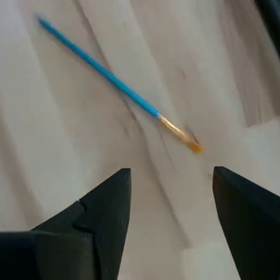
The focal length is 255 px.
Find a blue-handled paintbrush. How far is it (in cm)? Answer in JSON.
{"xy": [100, 70], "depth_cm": 21.2}
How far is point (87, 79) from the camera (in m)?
0.212
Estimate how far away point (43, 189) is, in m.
0.204
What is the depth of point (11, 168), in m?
0.205
